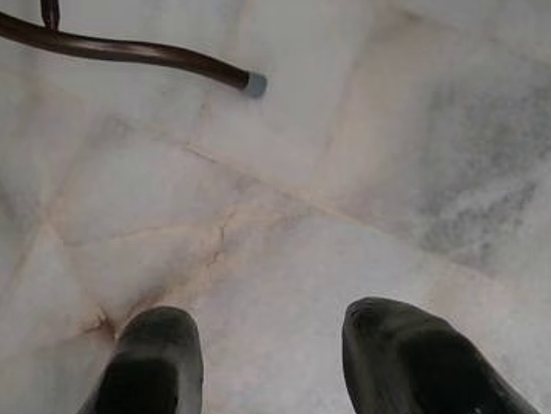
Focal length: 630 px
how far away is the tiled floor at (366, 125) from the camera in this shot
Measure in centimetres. about 70.6 centimetres
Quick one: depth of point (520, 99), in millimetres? about 717 millimetres
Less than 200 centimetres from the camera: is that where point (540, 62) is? yes
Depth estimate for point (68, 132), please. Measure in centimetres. about 70.7 centimetres
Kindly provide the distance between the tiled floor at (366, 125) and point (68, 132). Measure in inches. about 13.3 inches
